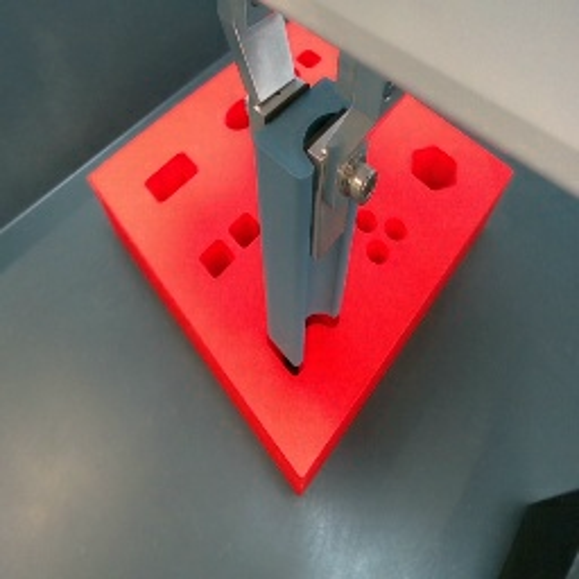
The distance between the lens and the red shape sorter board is 10.0 in.
